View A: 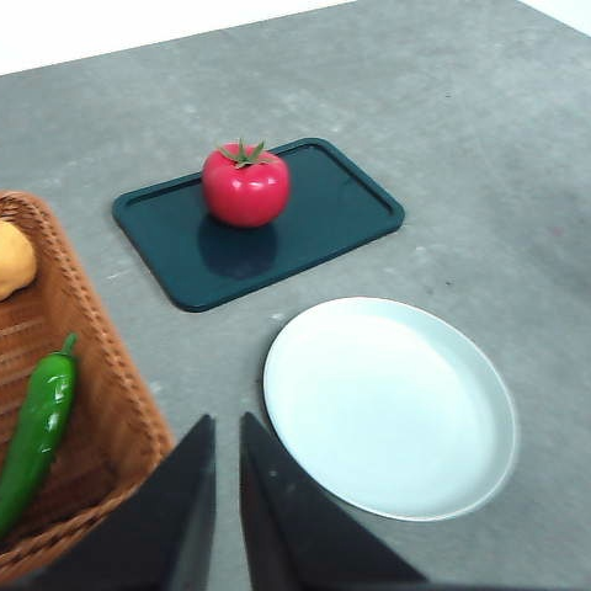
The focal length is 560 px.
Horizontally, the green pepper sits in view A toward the left.
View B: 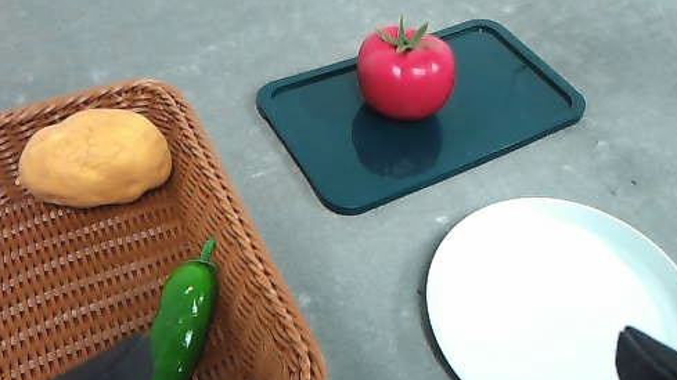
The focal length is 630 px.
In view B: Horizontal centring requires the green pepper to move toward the right.
